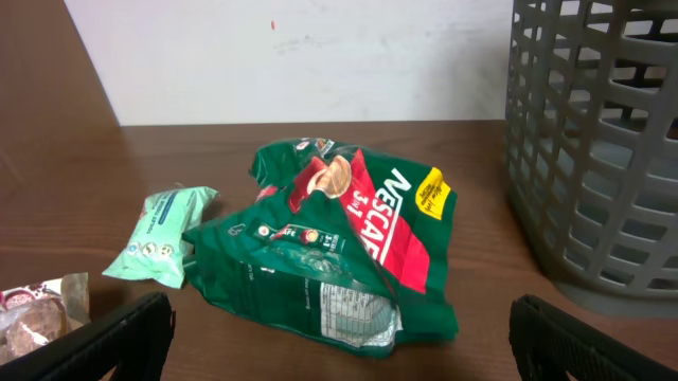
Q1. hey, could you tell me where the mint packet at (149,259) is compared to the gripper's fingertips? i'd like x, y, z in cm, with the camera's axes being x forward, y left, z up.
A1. (23.1, 18.2, -3.2)

